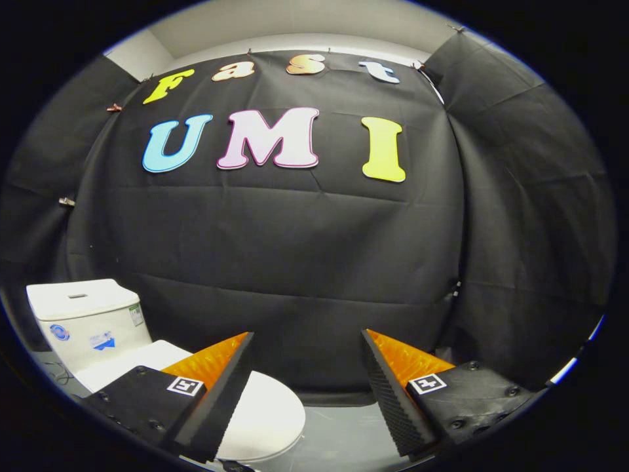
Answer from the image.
[INFO] depth of the spot at [240, 179]: 69.6 cm.
[INFO] the booth wall near [291, 262] depth from viewpoint: 67.5 cm.
[INFO] direct distance the booth wall near [291, 262]–the spot at [265, 332]: 29.5 cm.
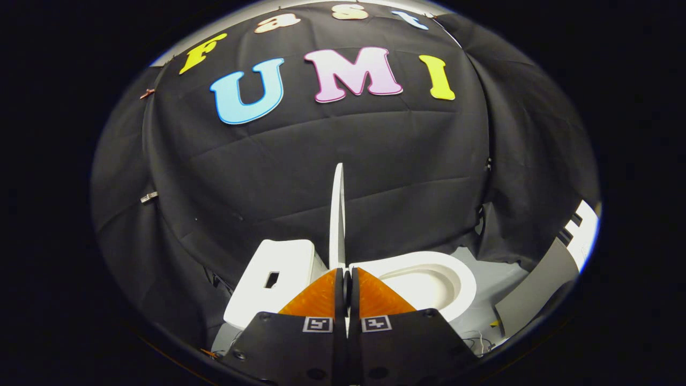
[INFO] depth of the white tank near [276, 281]: 38.3 cm.
[INFO] the spot at [281, 111] depth from viewpoint: 56.1 cm.
[INFO] direct distance the white tank near [276, 281]–the spot at [311, 223]: 40.7 cm.
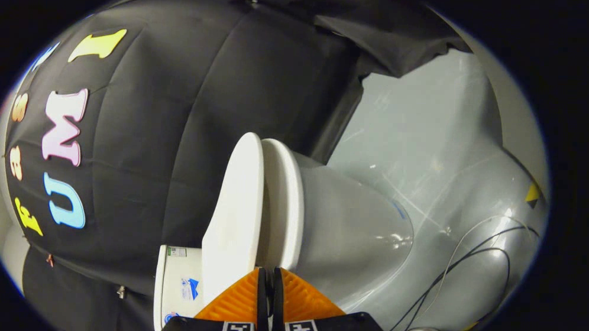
[INFO] depth of the spot at [158, 307]: 24.2 cm.
[INFO] the spot at [282, 111] depth from viewpoint: 71.8 cm.
[INFO] direct distance the spot at [242, 74]–the spot at [282, 111]: 22.4 cm.
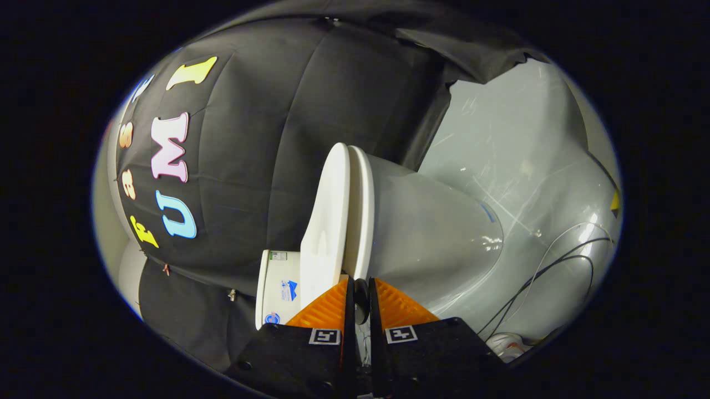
[INFO] depth of the spot at [268, 241]: 86.9 cm.
[INFO] the cistern near [277, 288] depth from viewpoint: 44.3 cm.
[INFO] direct distance the spot at [482, 139]–the cistern near [277, 288]: 89.0 cm.
